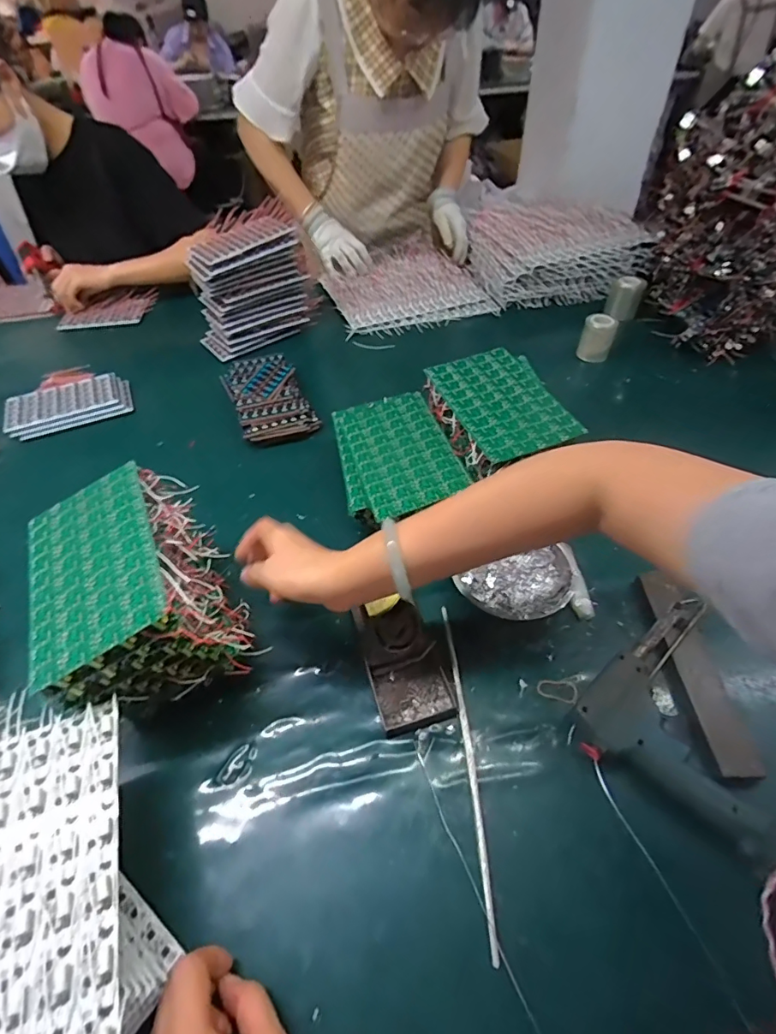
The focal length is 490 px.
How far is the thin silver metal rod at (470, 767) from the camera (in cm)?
41.8
